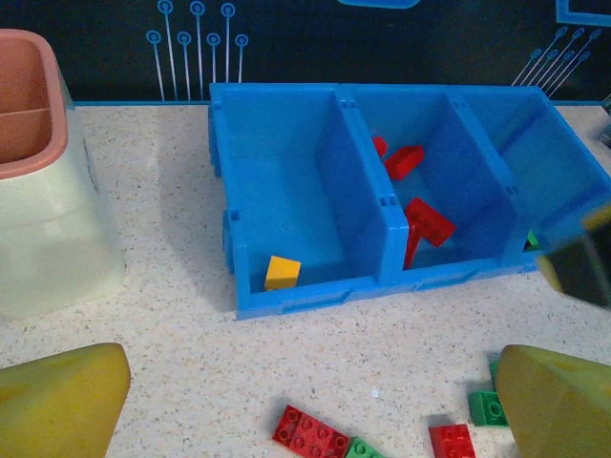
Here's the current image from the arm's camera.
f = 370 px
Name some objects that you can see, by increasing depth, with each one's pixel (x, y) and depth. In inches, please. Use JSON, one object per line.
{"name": "white plastic container", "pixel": [59, 246], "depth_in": 10.8}
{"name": "red toy brick", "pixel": [301, 433], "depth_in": 12.8}
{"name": "green toy brick", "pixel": [486, 408], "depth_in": 14.4}
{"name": "yellow toy block", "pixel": [282, 273], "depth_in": 15.2}
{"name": "red toy brick", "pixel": [424, 221], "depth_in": 18.3}
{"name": "blue plastic bin", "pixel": [313, 218], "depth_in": 18.3}
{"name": "red toy brick", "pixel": [405, 159], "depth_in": 20.0}
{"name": "red toy brick", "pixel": [381, 146], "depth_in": 20.1}

